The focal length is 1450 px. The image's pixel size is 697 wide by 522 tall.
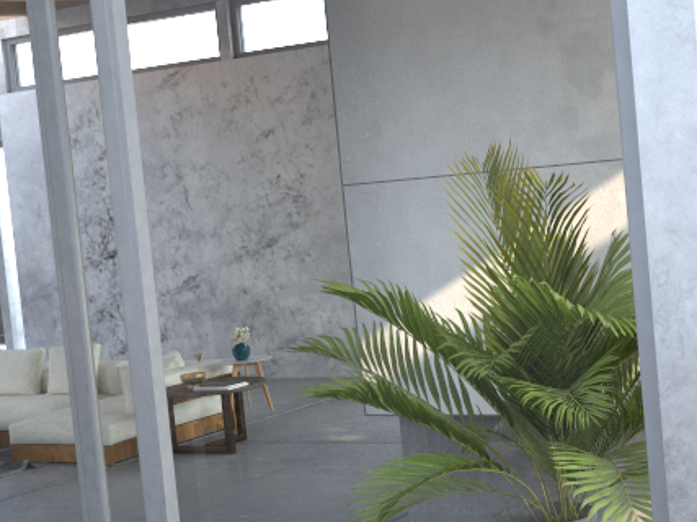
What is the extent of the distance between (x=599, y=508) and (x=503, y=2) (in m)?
1.20

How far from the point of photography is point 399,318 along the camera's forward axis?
3.59 meters

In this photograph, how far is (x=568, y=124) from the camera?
10.8ft

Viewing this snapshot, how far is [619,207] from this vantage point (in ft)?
10.6

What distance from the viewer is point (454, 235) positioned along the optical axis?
348 cm

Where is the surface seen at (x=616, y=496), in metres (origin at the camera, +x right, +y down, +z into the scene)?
(0.62, 0.55, 3.30)

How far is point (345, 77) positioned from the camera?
361 centimetres

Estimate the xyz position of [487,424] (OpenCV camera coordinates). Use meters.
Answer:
(0.34, 0.40, 3.48)

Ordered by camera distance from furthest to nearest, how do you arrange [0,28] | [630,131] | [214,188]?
[0,28] → [214,188] → [630,131]

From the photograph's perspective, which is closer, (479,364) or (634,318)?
(634,318)

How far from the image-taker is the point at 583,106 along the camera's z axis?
326 cm

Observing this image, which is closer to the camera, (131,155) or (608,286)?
(608,286)

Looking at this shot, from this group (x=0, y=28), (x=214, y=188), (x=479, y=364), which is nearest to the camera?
(x=479, y=364)

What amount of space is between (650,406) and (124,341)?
4.89ft

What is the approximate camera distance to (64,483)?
4.15 meters

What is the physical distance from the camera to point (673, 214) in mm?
3065

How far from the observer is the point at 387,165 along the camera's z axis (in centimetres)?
356

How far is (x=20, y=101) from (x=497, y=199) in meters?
1.47

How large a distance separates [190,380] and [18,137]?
0.84m

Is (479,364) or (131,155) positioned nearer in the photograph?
(479,364)

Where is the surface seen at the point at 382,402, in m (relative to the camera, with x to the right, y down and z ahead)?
(0.09, 0.35, 3.64)

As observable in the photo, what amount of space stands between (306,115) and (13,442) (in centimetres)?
136

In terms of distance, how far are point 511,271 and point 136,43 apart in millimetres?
1268
